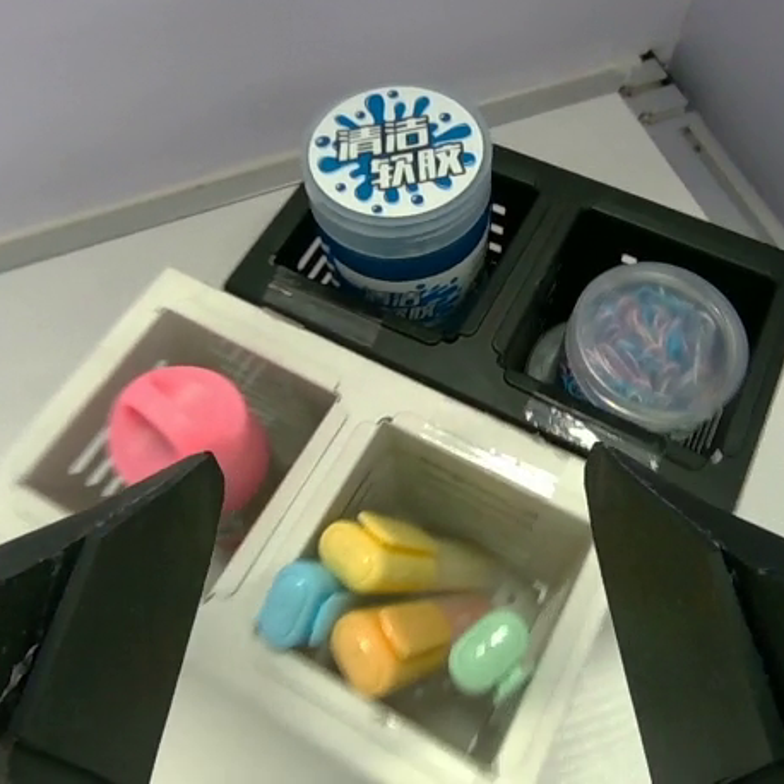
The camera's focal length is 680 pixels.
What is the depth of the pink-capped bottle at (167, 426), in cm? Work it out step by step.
Real size ≈ 4.8 cm
Edges: (109, 409), (270, 458)
Size in the image = sqrt((270 - 109)^2 + (458 - 409)^2) = 168 px
Depth = focal length * real size / size in the image = 680 * 4.8 / 168 = 19.4 cm
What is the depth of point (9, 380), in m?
0.374
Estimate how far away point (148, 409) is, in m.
0.183
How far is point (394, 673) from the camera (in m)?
0.183
